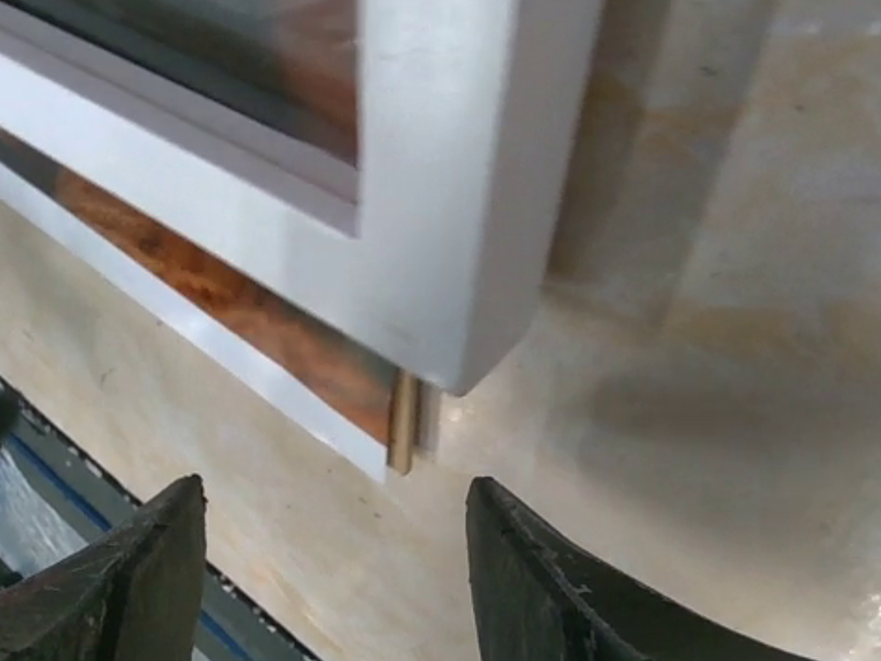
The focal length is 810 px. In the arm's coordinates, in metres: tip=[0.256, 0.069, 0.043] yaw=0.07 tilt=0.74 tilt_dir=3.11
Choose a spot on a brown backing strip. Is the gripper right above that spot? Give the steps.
Brown backing strip: pixel (343, 373)
Where the gripper would land: (450, 394)
Gap right in the image ≈ -0.023 m
Gap up in the image ≈ -0.005 m (measured parallel to the ground, though from here the point appears above the landing spot)
Image right, in the arm's axes = (cos(yaw), sin(yaw)) = (cos(0.07), sin(0.07)) = (0.998, 0.070)
Image up, in the arm's axes = (-sin(yaw), cos(yaw)) = (-0.070, 0.998)
Move = gap right × image right + gap up × image up = -0.023 × (0.998, 0.070) + (-0.005) × (-0.070, 0.998) = (-0.023, -0.007) m
New position = tip + move = (0.256, 0.069) + (-0.023, -0.007) = (0.233, 0.062) m
Length of the move = √((-0.023)² + (-0.007)²) = 0.024 m
Lined up (within 0.02 m)? 0.024 ≥ 0.02, so no
